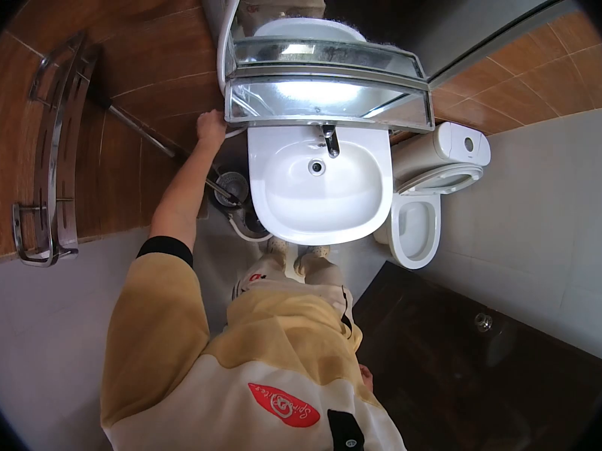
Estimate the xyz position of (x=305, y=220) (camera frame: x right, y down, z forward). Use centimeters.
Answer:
(1.3, -1.7, 70.2)

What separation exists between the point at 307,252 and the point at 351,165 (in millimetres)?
822

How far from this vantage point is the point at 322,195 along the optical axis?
787mm

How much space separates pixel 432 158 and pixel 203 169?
2.660ft

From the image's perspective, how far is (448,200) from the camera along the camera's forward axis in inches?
43.42

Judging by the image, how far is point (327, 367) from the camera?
30.6cm

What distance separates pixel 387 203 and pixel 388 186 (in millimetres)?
53

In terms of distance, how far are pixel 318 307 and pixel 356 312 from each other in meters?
0.992

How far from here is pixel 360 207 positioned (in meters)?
0.764

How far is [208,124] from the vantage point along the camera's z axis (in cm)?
47.0

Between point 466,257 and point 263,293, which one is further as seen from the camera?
point 466,257

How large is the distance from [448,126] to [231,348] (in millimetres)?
915

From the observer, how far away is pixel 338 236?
0.702m

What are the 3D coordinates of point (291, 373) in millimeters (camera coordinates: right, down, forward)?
(-11, 179, 237)

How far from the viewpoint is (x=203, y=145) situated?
1.445 ft

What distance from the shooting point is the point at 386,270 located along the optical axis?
1.442 meters

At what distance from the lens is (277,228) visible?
0.653 metres

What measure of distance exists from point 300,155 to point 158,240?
59.5 cm

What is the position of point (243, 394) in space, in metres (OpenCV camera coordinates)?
(-0.051, 0.153, 0.163)
